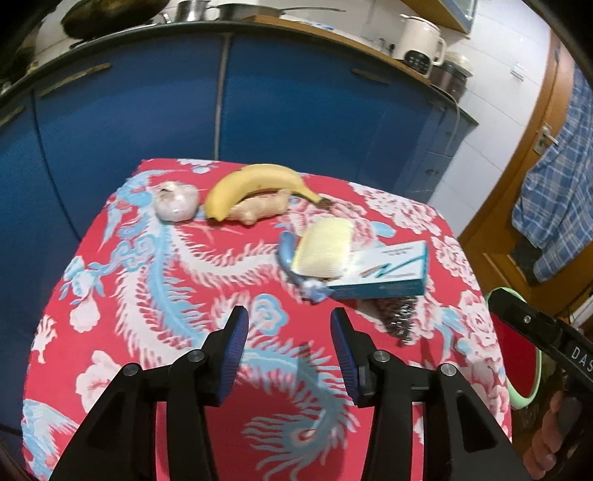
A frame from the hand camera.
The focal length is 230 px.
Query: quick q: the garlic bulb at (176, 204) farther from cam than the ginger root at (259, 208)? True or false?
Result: False
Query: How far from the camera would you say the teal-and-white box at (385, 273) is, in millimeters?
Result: 175 mm
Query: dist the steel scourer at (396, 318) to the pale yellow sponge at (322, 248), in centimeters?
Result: 9.7 cm
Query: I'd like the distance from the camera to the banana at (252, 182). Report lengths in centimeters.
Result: 27.5 cm
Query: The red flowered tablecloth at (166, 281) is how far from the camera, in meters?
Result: 0.191 m
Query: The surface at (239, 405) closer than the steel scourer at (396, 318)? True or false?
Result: True
